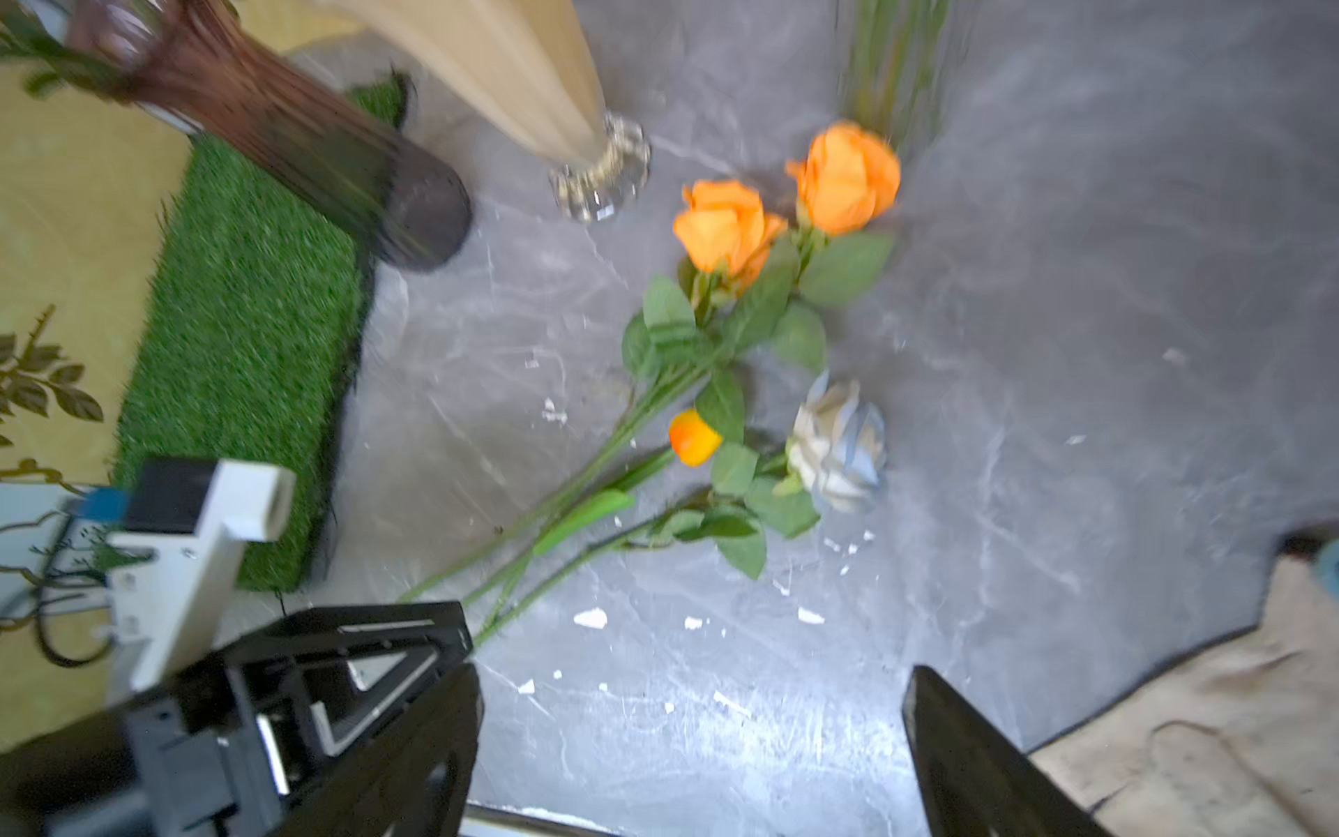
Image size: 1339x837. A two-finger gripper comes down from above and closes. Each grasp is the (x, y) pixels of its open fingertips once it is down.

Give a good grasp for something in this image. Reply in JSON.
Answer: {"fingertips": [[575, 497], [589, 541]]}

